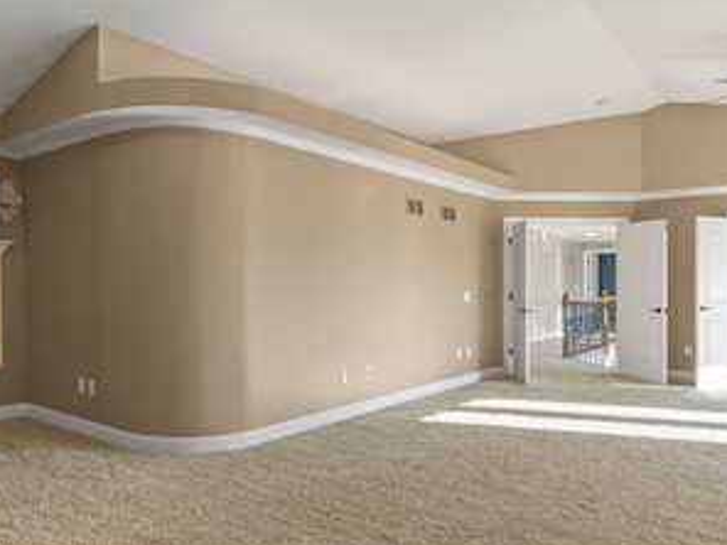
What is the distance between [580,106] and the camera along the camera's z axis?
862 centimetres

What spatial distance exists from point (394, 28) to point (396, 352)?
3.13m

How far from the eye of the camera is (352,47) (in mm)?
5968

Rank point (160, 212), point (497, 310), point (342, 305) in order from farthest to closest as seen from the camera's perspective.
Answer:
point (497, 310), point (342, 305), point (160, 212)

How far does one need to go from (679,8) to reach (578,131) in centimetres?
373

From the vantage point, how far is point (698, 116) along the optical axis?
8.99 m

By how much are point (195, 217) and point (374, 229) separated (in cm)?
227

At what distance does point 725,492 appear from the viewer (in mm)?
4448

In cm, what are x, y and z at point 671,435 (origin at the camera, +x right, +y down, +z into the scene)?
(244, 134, 597)

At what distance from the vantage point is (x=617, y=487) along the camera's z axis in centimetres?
444

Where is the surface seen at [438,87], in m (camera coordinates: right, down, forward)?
(0.72, -1.96, 7.31)

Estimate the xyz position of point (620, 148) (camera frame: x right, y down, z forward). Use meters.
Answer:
(3.19, -1.60, 9.33)

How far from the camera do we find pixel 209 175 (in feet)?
15.7

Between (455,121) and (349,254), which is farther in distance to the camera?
(455,121)

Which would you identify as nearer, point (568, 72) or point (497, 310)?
point (568, 72)

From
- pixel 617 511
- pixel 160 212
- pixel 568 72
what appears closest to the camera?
pixel 617 511

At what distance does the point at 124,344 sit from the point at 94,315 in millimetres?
482

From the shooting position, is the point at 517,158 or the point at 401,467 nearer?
the point at 401,467

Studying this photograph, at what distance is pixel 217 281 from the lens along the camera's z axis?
15.9ft

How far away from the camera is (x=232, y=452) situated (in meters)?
4.79

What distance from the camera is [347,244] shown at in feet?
20.2

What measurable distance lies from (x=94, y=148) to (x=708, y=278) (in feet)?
24.2

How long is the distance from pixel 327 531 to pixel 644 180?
745 centimetres
